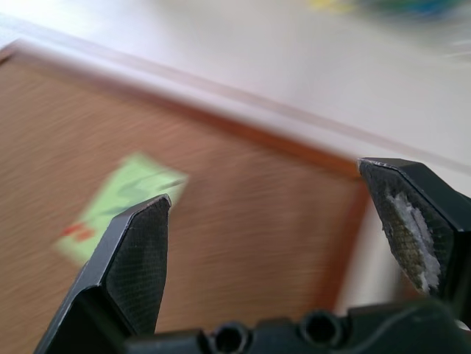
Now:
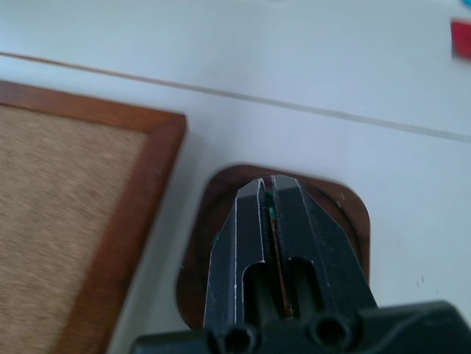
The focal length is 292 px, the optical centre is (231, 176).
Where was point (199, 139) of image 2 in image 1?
hidden
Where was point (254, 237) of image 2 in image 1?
on the gripper
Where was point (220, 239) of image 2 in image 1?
on the gripper
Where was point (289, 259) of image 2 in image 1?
on the gripper
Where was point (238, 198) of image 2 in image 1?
on the gripper
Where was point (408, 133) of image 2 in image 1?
out of view
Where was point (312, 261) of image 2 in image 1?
on the gripper
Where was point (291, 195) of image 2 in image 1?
on the gripper
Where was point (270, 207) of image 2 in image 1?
on the gripper
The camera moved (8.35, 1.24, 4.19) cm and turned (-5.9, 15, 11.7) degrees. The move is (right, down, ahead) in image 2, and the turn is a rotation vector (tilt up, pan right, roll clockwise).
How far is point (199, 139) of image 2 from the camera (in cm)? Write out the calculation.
Match in image 1: hidden, so can't triangulate
Depth ≈ 18.7 cm
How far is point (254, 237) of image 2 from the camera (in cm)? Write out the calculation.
Match in image 1: it moves with the camera, so can't triangulate
Depth ≈ 6.9 cm
